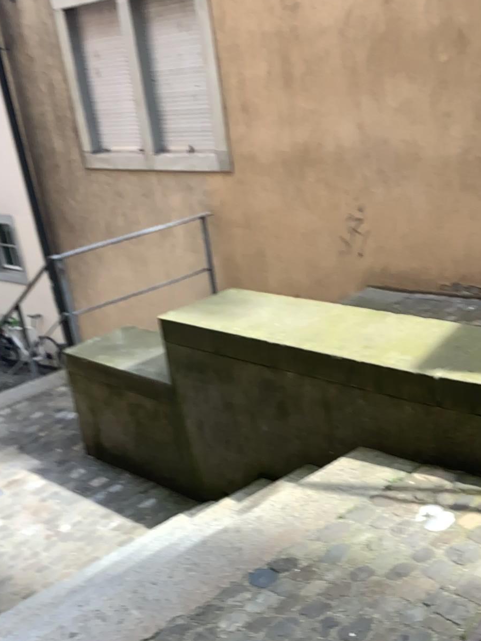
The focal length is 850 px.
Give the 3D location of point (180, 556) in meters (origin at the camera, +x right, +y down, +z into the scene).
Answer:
(-0.21, 0.82, 2.92)

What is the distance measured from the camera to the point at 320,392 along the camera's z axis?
11.2 feet

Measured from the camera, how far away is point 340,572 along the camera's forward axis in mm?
2552

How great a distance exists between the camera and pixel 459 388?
291 cm

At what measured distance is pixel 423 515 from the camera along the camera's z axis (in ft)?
9.10

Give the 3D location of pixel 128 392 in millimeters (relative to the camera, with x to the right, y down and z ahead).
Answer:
(-595, 382, 4516)

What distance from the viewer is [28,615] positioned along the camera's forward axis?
2.94 m

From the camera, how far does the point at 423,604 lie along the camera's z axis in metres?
2.35

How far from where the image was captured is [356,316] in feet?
12.4

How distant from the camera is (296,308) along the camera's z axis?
157 inches

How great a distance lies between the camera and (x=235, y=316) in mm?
3895

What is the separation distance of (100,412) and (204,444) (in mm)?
949

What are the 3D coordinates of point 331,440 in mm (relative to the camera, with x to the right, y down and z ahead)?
(372, 487, 3449)
